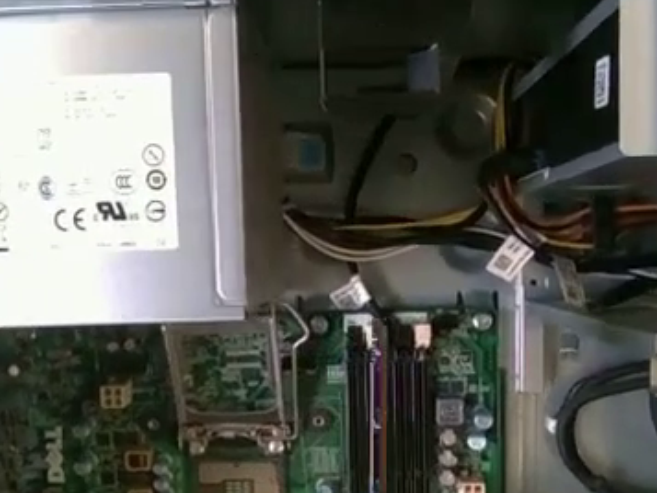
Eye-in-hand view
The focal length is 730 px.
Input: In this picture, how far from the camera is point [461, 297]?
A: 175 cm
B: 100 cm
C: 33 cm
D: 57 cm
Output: C
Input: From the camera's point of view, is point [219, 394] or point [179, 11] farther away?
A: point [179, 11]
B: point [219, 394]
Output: B
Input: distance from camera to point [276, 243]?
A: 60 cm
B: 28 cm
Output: B
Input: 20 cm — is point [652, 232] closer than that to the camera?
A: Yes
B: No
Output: B
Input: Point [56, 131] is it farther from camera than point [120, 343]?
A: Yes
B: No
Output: B
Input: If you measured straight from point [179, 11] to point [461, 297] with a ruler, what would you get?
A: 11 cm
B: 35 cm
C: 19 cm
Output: C
